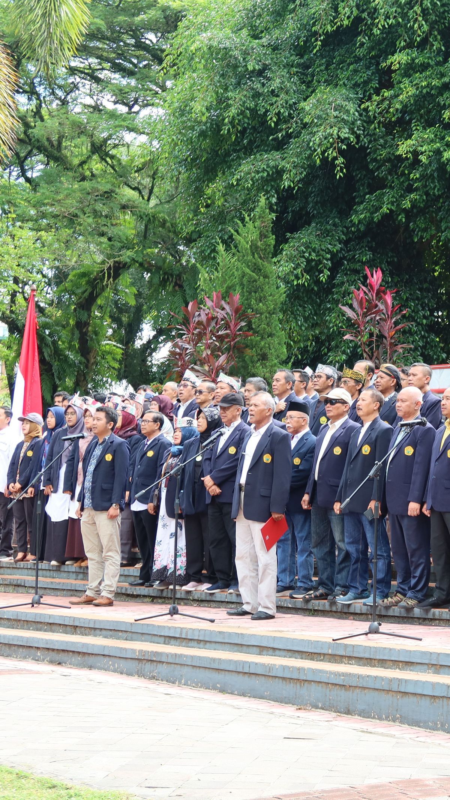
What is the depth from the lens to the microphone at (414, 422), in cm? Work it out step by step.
Opposite edges: (397, 424), (427, 421)
True size parallel to the image plane: about 24.0 cm
Apparent size = sqrt((427 - 397)^2 + (424 - 421)^2) = 30 px
Focal length: about 960 px
Distance = focal length * true size / apparent size = 960 * 24.0 / 30 = 768.0 cm
